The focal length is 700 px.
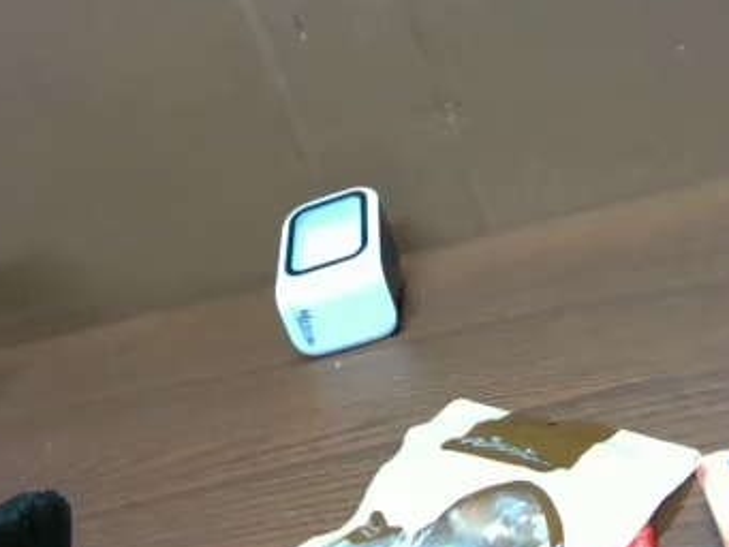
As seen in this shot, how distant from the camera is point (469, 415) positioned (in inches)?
16.24

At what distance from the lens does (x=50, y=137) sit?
753 mm

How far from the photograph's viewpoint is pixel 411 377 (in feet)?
1.571

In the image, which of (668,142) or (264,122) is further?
(264,122)

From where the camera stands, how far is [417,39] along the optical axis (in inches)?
22.81

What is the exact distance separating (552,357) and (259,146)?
14.63 inches

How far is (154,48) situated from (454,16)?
286mm

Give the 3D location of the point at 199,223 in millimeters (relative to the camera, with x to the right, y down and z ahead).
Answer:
(-172, -53, 746)

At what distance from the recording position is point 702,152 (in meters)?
0.553

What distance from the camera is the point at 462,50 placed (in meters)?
0.572

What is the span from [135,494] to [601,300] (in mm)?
347

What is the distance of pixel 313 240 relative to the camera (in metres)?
0.566

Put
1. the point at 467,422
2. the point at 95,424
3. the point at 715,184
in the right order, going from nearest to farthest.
the point at 467,422 → the point at 715,184 → the point at 95,424

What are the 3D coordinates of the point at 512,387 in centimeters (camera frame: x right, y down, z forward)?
(9.1, 7.1, 42.3)

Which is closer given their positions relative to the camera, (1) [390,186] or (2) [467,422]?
(2) [467,422]

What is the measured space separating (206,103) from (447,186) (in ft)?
0.802

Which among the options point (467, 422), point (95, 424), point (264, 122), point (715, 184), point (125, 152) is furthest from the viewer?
point (125, 152)

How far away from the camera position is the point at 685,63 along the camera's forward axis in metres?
0.525

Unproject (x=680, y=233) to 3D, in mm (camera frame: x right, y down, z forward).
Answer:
(237, -30, 505)

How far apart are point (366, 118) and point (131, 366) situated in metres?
0.333

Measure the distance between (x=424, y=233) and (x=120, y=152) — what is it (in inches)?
12.89

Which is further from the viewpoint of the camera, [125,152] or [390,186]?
[125,152]

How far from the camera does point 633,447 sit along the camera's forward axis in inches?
12.82
